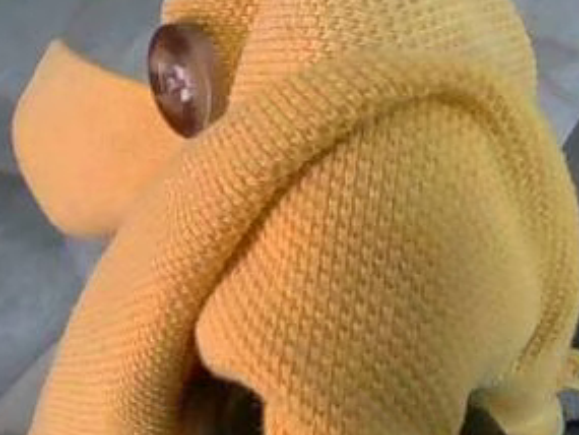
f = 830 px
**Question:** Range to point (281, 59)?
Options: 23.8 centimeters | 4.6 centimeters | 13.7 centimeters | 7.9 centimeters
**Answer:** 7.9 centimeters

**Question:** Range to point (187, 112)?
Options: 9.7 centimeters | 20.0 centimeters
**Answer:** 9.7 centimeters

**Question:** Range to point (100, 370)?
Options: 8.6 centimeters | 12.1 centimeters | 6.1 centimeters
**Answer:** 8.6 centimeters

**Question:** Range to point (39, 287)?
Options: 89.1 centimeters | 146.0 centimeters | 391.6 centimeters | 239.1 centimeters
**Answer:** 89.1 centimeters

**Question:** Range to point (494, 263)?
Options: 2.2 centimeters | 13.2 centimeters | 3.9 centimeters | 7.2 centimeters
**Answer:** 7.2 centimeters

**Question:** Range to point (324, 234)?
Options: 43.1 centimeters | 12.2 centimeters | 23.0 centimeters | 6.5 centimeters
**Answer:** 6.5 centimeters

